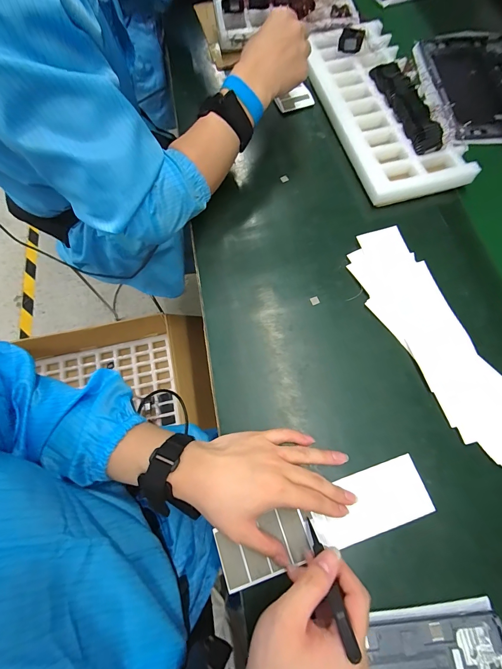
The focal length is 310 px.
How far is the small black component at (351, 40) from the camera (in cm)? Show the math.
Endpoints: (355, 28), (346, 53)
Real span ~ 4.5 cm
Apparent span = sqrt((355 - 346)**2 + (53 - 28)**2) = 27 px
Depth = focal length * real span / apparent span = 310 * 4.5 / 27 = 51.7 cm
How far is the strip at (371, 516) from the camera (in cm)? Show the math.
Endpoints: (220, 563), (423, 482)
Real span ~ 22.2 cm
Apparent span = sqrt((423 - 220)**2 + (563 - 482)**2) = 219 px
Depth = focal length * real span / apparent span = 310 * 22.2 / 219 = 31.4 cm
